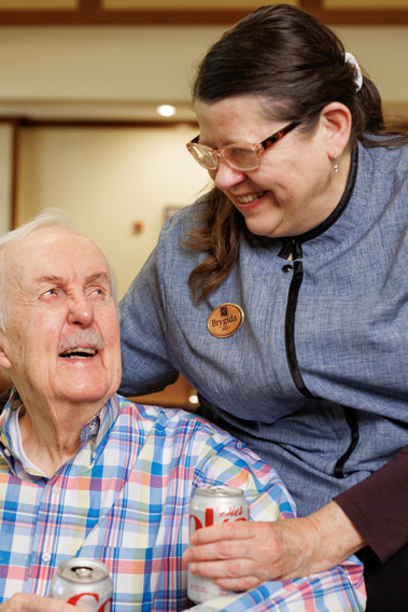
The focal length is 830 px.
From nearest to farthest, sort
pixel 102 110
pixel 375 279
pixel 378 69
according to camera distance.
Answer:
pixel 375 279 → pixel 378 69 → pixel 102 110

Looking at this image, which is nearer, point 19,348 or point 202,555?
point 202,555

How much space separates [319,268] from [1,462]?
2.22ft

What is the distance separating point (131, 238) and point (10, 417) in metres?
8.98

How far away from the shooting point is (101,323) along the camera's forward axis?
1.52 metres

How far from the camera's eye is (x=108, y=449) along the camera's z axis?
1.47m

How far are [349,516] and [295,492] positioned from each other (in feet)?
0.92

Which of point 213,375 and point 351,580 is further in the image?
point 213,375

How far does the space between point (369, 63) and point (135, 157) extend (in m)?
4.65

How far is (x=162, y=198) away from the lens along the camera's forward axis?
10383 millimetres

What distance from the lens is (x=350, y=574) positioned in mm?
1287

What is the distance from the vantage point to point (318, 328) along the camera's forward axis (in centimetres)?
148

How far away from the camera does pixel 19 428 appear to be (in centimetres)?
154

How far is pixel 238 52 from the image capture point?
56.3 inches

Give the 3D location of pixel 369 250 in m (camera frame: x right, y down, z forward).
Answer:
(0.29, -0.10, 1.50)

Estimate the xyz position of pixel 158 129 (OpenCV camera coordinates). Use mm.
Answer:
(-550, -2125, 10281)

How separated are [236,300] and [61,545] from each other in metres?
0.56

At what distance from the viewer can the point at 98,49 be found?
6437 mm

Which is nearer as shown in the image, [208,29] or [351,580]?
[351,580]

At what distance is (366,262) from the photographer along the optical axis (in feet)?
4.91

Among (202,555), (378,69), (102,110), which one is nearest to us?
(202,555)

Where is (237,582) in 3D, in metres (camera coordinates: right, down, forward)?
(0.05, 0.39, 1.15)

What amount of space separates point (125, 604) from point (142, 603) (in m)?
0.03
